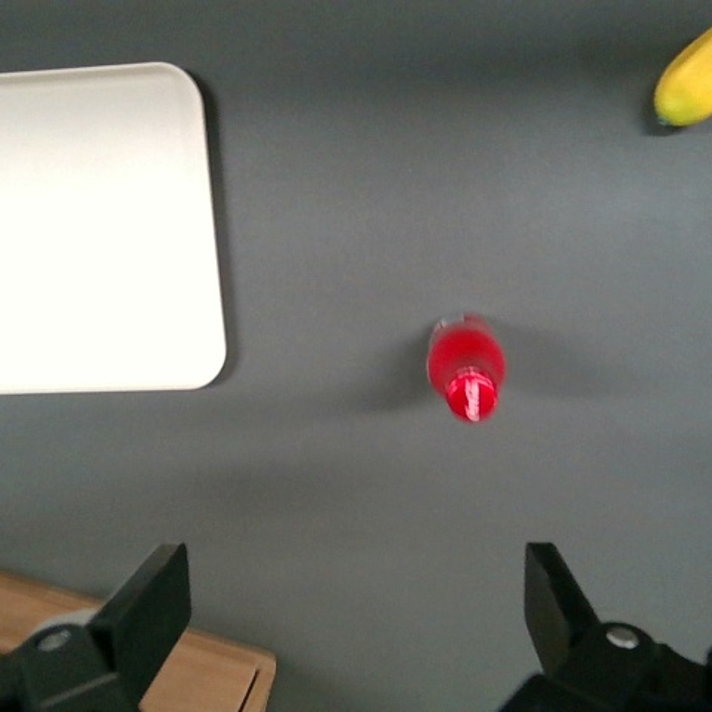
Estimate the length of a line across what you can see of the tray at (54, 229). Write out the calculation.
Physical size ≈ 27.2 cm
Edges: (59, 71), (68, 392)
Apparent size = √((68 − 59)² + (392 − 71)²) = 321 px
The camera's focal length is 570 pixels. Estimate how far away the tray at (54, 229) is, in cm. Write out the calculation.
Depth = focal length × physical size / apparent size = 570 × 27.2 / 321 = 48.3 cm
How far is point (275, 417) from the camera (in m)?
0.506
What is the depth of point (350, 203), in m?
0.469
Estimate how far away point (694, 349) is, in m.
0.473
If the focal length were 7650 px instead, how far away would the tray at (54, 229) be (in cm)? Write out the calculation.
Depth = focal length × physical size / apparent size = 7650 × 27.2 / 321 = 648.2 cm
